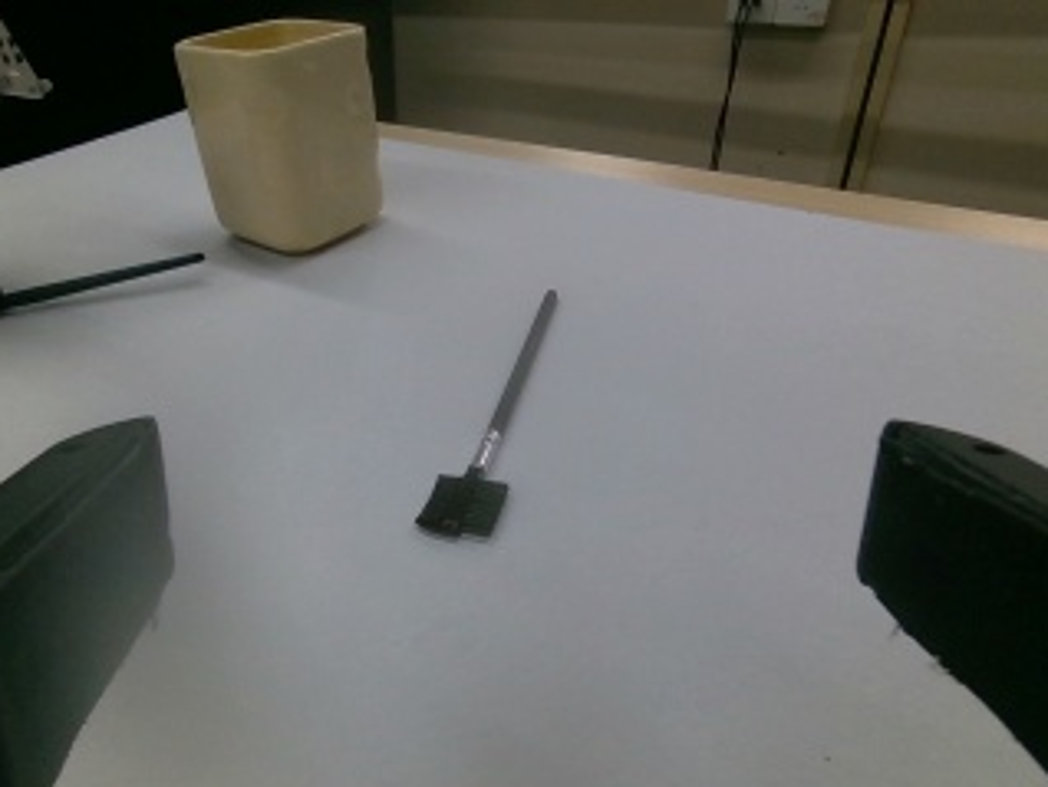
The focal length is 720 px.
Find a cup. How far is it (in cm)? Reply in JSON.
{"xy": [275, 74], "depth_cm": 34.9}
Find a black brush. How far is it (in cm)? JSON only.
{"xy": [466, 502], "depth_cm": 23.6}
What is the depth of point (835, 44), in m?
1.240
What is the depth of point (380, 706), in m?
0.183
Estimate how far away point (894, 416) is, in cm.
26.0
